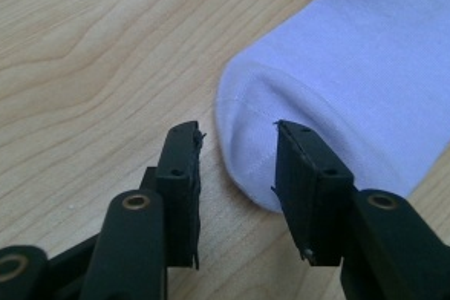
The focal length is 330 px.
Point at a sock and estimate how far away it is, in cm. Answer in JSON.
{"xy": [380, 66], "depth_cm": 14.1}
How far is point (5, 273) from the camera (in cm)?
5.5
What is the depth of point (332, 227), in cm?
7.4
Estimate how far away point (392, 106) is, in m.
0.132
